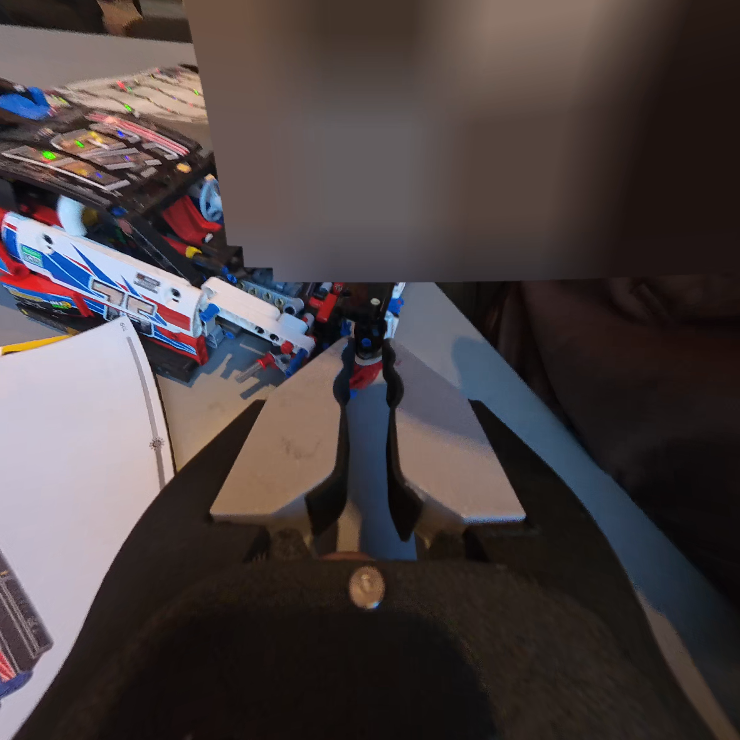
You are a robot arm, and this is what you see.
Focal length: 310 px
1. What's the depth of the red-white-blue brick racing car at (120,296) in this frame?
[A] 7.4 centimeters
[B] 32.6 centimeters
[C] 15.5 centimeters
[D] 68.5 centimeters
[C] 15.5 centimeters
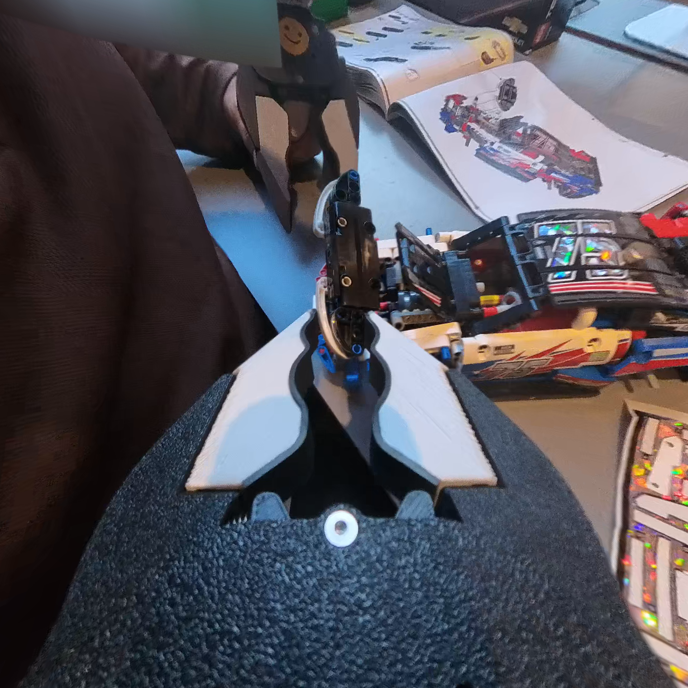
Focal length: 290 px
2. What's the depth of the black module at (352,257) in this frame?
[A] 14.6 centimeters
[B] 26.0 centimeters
[A] 14.6 centimeters
